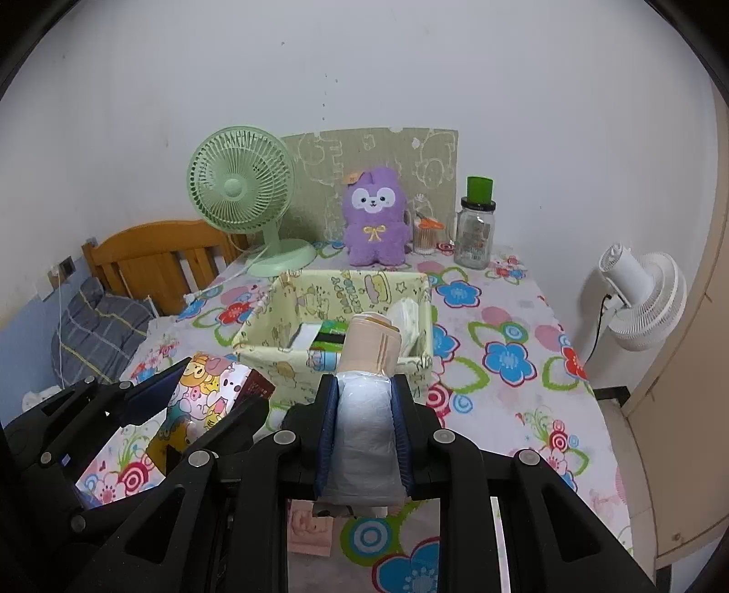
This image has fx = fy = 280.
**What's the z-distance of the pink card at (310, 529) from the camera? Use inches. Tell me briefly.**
Roughly 7.4 inches from the viewpoint.

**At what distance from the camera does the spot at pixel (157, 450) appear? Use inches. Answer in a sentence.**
It's 3.8 inches away.

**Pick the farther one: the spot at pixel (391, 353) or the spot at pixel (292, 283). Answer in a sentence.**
The spot at pixel (292, 283), it's more distant.

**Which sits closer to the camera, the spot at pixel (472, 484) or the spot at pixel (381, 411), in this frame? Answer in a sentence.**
It looks like the spot at pixel (472, 484) is nearer.

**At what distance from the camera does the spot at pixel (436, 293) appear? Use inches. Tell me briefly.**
Around 19.0 inches.

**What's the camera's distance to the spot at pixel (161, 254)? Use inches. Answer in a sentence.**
The camera is 29.9 inches from the spot at pixel (161, 254).

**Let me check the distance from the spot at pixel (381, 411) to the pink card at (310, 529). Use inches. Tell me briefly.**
~7.1 inches

